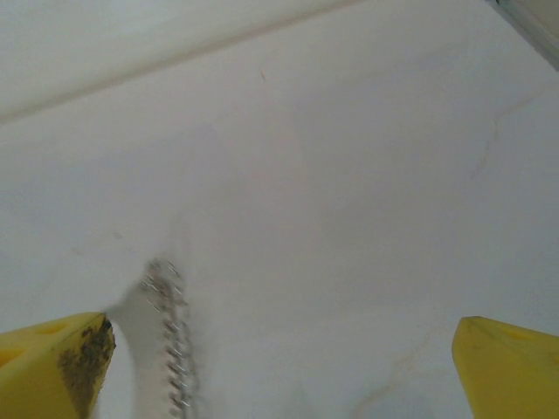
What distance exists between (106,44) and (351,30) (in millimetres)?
287

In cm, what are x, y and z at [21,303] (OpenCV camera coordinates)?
(-22.4, 8.2, 29.6)

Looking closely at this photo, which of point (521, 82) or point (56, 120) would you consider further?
point (56, 120)

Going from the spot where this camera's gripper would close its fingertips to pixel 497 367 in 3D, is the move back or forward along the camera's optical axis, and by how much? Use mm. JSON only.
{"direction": "back", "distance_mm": 18}

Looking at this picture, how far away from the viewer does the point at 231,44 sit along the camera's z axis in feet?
1.371

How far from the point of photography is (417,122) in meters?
0.300

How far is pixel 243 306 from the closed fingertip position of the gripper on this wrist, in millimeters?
164

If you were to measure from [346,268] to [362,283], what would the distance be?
0.015m

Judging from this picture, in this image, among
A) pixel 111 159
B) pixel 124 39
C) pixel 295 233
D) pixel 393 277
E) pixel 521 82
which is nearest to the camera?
pixel 393 277

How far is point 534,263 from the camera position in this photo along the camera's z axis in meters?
0.223

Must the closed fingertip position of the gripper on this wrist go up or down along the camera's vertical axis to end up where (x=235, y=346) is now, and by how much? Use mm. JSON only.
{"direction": "down", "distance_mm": 62}

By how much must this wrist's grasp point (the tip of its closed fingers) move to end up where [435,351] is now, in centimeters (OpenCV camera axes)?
(9.6, 5.4, 11.7)

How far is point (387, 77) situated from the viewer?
33.4 cm

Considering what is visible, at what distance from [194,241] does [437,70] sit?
27.6 cm

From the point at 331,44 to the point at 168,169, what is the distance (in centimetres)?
22.4

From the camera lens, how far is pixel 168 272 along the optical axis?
10.99 inches

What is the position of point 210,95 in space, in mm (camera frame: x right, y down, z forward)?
(-74, -126, 378)

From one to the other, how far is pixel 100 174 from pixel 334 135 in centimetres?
24.2

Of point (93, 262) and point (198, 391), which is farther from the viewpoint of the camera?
point (93, 262)

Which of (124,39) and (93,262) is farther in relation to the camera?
(124,39)

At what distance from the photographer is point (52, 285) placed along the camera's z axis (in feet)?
0.979

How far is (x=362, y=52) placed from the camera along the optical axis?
35.9cm

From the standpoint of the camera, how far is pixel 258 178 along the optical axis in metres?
0.308

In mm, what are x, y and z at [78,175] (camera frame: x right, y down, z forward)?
(-212, -37, 363)

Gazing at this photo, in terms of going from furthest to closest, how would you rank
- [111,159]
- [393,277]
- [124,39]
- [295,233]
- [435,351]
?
[124,39] > [111,159] > [295,233] > [393,277] > [435,351]

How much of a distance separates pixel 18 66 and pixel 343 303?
457 mm

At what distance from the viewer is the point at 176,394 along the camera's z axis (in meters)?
0.229
